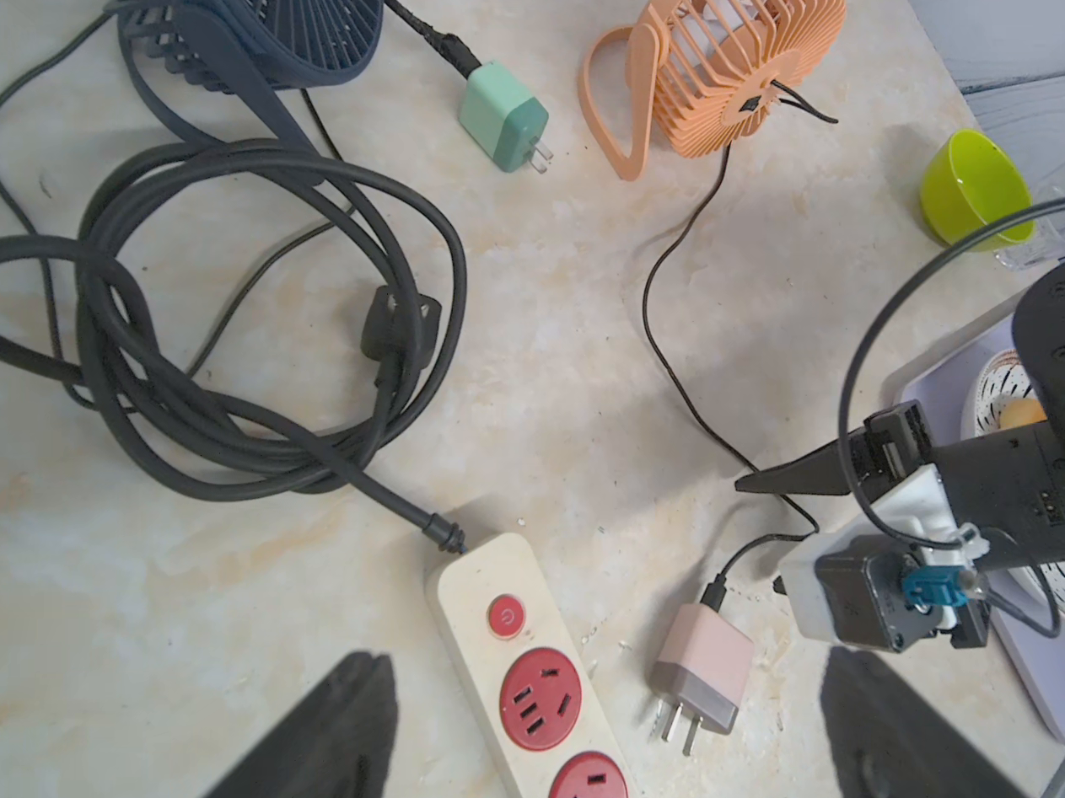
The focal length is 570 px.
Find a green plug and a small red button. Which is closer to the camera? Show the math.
Green plug: at (503, 116), depth ≈ 32.1 cm
Small red button: at (503, 607), depth ≈ 24.5 cm
Depths: 24.5 < 32.1
Closer to the camera: small red button
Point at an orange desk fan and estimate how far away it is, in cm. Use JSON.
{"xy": [734, 32], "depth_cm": 32.3}
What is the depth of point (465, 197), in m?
0.336
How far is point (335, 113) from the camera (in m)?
0.319
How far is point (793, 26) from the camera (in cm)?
32.8
